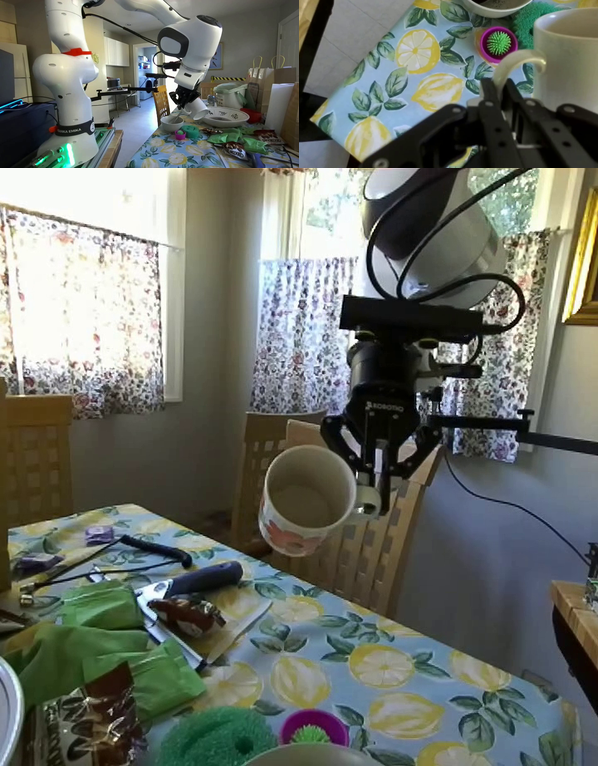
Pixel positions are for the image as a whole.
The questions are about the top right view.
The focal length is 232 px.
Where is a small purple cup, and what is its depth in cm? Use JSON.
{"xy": [514, 45], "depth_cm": 36.7}
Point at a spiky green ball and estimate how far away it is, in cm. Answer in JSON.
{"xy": [499, 43], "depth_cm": 36.4}
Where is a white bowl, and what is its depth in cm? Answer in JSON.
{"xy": [492, 11], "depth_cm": 34.7}
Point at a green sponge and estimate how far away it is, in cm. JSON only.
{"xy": [525, 20], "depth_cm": 37.2}
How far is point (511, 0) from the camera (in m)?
0.403
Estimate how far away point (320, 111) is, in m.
0.359
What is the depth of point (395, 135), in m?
0.351
